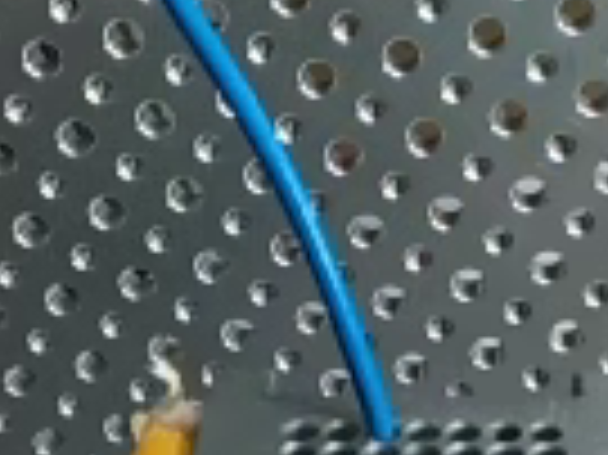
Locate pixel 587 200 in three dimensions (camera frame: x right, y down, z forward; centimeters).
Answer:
(6.7, -0.6, 31.5)

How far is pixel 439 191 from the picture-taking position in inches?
12.55

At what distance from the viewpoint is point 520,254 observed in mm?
324

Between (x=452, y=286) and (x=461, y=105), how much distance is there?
0.047m

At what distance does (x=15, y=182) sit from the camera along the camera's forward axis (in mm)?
332

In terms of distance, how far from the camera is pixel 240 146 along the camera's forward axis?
32.0cm

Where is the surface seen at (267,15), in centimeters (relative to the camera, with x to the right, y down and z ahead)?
(-0.8, -4.7, 30.6)

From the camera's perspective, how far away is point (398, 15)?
30.2cm

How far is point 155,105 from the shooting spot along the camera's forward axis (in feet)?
1.057

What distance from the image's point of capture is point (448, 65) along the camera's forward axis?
1.001 feet

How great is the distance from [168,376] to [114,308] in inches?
0.91

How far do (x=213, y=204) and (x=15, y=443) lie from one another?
0.092 metres

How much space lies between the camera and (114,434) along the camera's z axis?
0.365 meters

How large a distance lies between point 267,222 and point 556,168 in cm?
7.0

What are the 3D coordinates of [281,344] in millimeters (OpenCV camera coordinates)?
(-6, 30, 343)

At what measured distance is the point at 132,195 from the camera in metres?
0.330

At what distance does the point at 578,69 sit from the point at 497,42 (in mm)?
19
